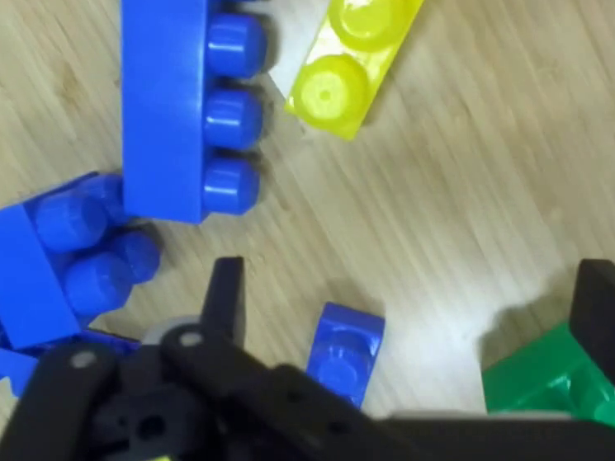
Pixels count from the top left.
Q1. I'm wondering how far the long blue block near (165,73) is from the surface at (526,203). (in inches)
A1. Looks like 6.7 in.

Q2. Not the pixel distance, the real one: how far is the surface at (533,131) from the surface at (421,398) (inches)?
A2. Around 5.8 in, point to point.

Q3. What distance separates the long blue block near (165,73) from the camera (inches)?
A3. 10.1 in or so.

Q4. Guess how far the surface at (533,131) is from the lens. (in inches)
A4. Depth: 10.4 in.

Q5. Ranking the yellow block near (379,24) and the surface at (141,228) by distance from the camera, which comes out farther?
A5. The surface at (141,228) is the farther one.

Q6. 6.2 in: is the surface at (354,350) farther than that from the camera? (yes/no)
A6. yes

